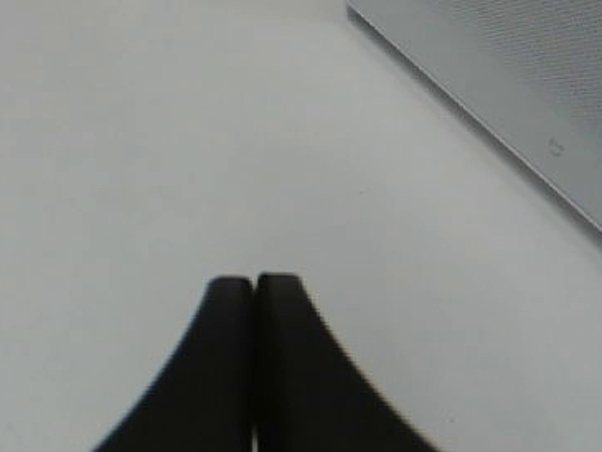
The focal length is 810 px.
Prompt: Is the camera closer to point 4,439 than to the white table at 58,94?
A: No
B: Yes
Response: B

Prompt: In the actual world, point 512,202 is how far from the white table at 58,94?
A: 272 mm
B: 562 mm
Response: A

Prompt: Estimate the distance from the camera to point 591,434.
A: 187 mm
B: 383 mm
C: 268 mm
Response: B

Prompt: Estimate depth: point 91,408.
A: 1899 mm
B: 639 mm
C: 1102 mm
D: 371 mm
Response: D

Prompt: What's the distance to point 482,116 from the camera position?
A: 162 mm
B: 472 mm
C: 276 mm
Response: B

Prompt: Please report the distance between the lens and point 512,202.
A: 455 mm
B: 746 mm
Response: A

Prompt: What is the true 3D distance from point 591,434 to point 91,408?
A: 987 mm
B: 363 mm
C: 598 mm
D: 220 mm
Response: D

Prompt: Tell me the distance from the viewpoint to point 528,113.
A: 290 mm
B: 990 mm
C: 657 mm
D: 436 mm
Response: D

